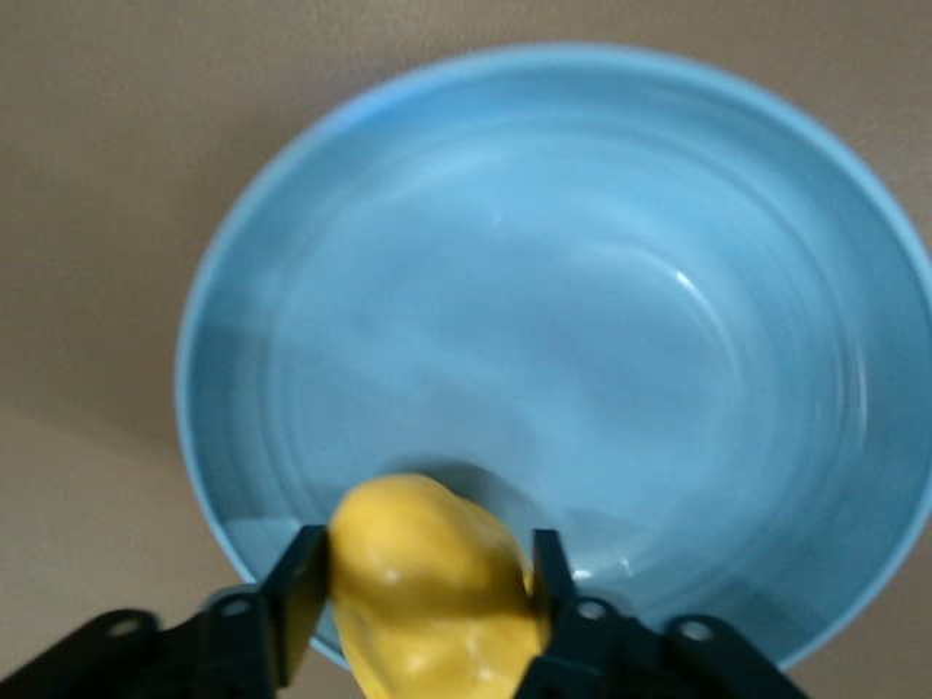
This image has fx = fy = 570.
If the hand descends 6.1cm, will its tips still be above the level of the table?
No.

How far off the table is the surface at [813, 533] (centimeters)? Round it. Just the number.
2

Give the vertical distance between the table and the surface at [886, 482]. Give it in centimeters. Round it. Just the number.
2

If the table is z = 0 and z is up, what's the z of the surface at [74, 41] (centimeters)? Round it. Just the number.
0

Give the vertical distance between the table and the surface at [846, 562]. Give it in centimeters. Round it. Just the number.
2

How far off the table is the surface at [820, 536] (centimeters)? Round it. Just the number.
2

